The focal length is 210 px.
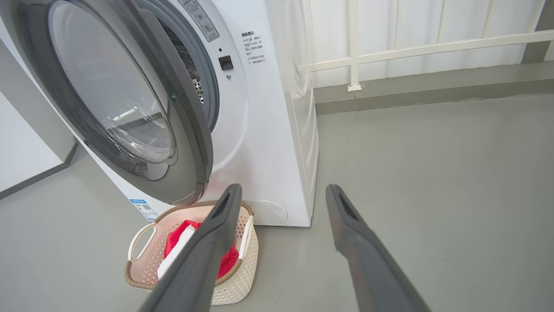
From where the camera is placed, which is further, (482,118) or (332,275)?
(482,118)

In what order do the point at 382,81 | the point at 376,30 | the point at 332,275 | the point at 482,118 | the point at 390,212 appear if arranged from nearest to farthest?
the point at 332,275 → the point at 390,212 → the point at 482,118 → the point at 376,30 → the point at 382,81

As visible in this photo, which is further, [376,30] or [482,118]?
[376,30]

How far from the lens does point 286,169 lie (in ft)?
1.503

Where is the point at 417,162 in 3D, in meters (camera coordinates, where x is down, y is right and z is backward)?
(0.023, 0.464, -0.688)

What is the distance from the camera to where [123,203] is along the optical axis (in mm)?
889

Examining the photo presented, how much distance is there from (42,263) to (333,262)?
995 mm

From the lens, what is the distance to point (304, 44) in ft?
1.910

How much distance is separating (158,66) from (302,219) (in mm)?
451

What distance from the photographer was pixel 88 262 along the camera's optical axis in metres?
0.667

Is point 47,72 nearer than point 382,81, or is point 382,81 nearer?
point 47,72

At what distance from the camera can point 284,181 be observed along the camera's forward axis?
480 mm

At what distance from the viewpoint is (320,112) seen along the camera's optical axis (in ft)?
3.656

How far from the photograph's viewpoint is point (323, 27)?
1047 mm

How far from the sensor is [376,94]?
1035 millimetres

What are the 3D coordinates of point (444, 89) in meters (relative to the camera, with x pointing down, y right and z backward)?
(-0.298, 0.764, -0.940)

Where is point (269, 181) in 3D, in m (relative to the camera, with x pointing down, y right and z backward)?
(0.059, -0.013, -0.489)

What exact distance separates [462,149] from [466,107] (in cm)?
34.1

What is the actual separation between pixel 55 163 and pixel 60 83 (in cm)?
137.3

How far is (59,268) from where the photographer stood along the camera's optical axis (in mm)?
670

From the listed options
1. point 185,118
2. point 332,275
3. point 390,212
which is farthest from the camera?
point 390,212

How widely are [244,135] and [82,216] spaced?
93.5cm

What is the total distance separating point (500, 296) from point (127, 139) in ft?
2.668
